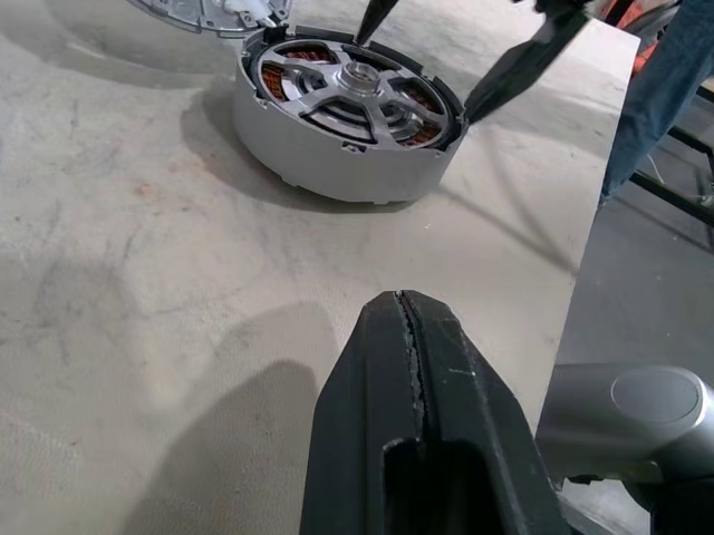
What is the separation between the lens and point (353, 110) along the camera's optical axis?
19.4cm

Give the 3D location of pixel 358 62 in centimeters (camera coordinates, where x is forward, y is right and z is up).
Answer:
(21.0, 0.1, 9.8)

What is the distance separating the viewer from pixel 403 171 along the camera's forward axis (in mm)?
186

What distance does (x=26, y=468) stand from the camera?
0.098 m

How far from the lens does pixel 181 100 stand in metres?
0.210

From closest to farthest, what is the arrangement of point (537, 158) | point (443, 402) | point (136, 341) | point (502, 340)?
point (443, 402) < point (136, 341) < point (502, 340) < point (537, 158)

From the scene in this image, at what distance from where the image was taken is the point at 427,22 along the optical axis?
39.3cm

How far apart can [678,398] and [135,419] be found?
0.368 m

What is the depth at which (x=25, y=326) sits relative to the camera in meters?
0.118

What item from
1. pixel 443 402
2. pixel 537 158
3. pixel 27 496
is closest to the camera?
pixel 443 402

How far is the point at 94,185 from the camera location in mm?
160

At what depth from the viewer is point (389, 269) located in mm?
174

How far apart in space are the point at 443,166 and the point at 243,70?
9.8cm

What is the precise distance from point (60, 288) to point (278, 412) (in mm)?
75

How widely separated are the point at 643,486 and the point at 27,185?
0.429m

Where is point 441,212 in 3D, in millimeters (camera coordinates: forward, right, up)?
(211, 40, 26)

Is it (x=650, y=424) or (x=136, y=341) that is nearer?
(x=136, y=341)

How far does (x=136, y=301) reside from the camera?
13.3 cm

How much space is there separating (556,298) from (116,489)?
0.178 meters

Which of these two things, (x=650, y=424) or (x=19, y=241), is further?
(x=650, y=424)

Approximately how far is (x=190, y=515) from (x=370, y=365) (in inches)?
2.62

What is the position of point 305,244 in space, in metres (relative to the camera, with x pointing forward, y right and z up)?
(0.170, -0.020, 0.009)

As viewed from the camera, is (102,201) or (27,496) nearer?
(27,496)
